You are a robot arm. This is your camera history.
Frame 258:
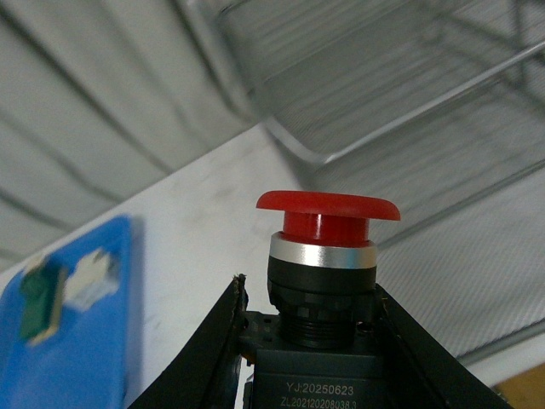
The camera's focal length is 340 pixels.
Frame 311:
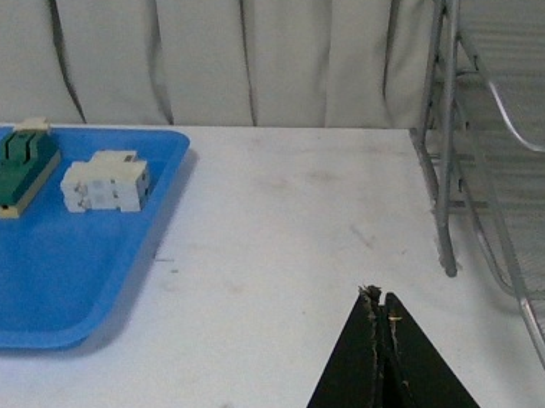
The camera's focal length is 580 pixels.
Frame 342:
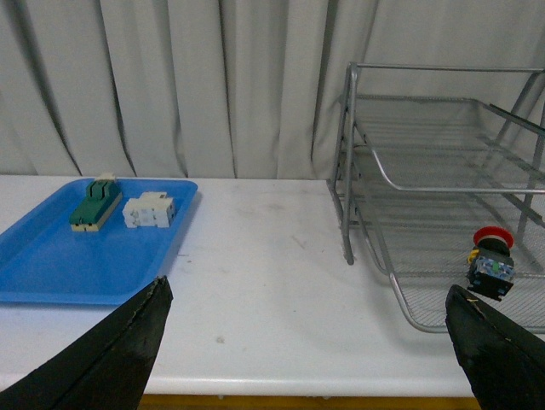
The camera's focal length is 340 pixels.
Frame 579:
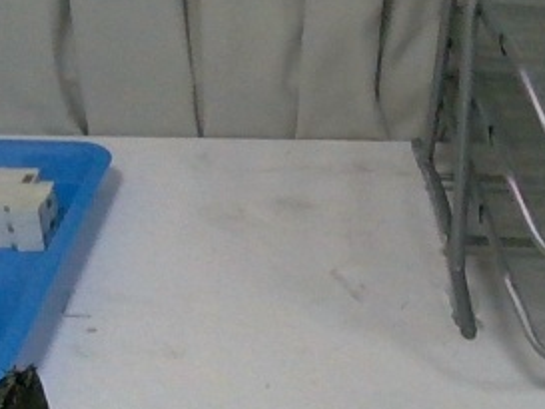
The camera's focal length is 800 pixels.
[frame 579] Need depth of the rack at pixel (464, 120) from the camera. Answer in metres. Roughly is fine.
around 0.50 metres
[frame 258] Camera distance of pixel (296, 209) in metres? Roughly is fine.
around 0.08 metres
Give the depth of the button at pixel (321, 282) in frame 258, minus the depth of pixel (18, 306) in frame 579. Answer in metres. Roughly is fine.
-0.41 metres
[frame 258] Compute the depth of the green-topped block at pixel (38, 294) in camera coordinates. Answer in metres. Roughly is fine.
around 0.49 metres
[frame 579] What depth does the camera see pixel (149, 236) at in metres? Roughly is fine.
around 0.61 metres
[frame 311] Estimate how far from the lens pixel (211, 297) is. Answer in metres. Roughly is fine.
around 0.48 metres
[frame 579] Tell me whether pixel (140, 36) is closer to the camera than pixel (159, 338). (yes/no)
no
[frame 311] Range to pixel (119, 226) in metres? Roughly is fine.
around 0.56 metres
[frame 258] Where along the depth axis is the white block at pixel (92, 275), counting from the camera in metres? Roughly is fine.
around 0.46 metres
